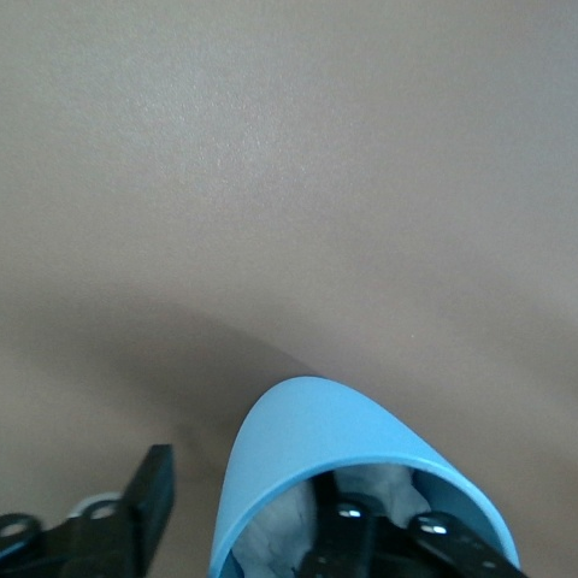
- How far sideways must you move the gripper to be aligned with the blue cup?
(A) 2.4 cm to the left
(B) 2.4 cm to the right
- B
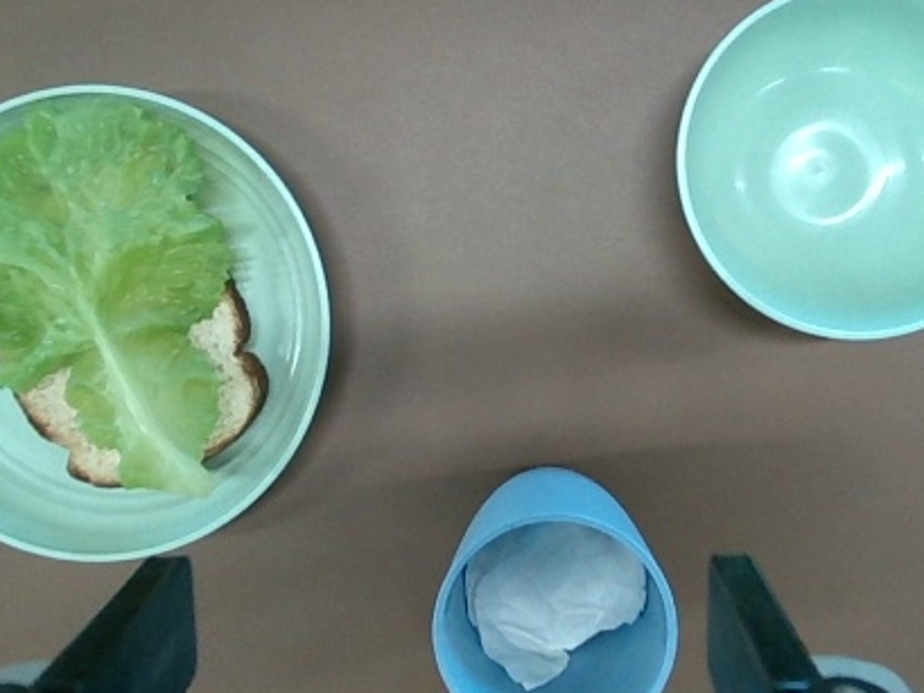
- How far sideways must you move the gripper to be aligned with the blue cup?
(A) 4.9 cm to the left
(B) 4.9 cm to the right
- B
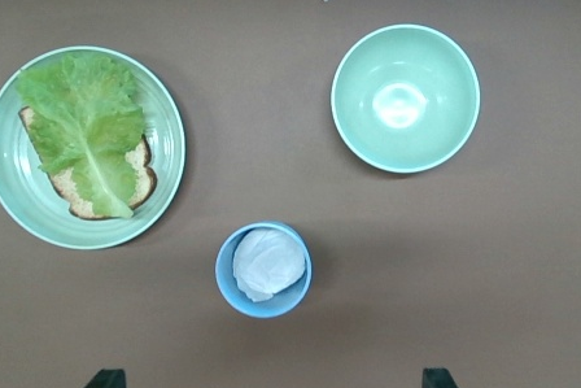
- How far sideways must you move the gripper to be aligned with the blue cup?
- 1.8 cm to the left
